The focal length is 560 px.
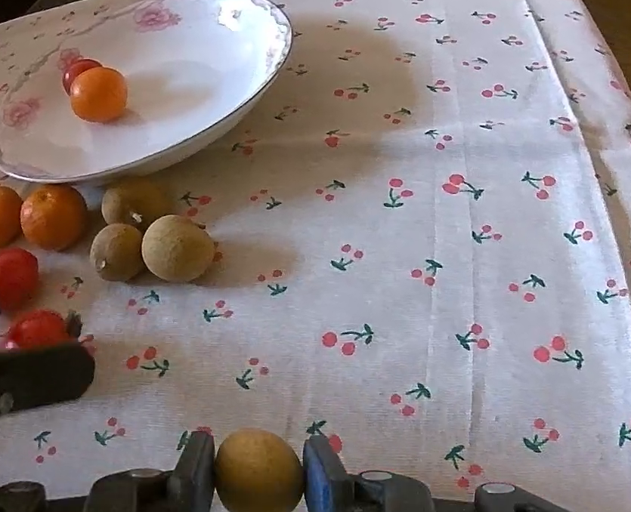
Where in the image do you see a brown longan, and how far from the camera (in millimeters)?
(258, 474), 122 millimeters

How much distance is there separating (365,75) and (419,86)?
0.033 meters

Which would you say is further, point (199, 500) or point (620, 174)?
point (620, 174)

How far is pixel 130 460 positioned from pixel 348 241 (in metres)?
0.127

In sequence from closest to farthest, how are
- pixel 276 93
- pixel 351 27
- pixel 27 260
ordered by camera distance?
pixel 27 260
pixel 276 93
pixel 351 27

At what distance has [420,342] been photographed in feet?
0.682

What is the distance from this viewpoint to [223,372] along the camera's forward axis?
21.1 cm

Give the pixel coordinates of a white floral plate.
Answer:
(221, 95)

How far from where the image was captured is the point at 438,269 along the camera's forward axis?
226mm

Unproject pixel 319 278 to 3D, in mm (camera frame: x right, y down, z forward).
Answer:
(2, 9, 232)

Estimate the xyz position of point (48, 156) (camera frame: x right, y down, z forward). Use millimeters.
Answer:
(-151, -60, 294)

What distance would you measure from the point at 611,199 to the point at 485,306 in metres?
0.086

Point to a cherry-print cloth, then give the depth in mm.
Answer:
[477,246], 230 mm

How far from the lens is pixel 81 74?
298mm

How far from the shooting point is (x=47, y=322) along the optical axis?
0.686ft

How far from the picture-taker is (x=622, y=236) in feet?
0.720

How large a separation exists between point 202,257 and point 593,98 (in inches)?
8.80

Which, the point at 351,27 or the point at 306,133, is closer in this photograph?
the point at 306,133

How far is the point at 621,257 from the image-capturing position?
214mm

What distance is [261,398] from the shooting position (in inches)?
7.98
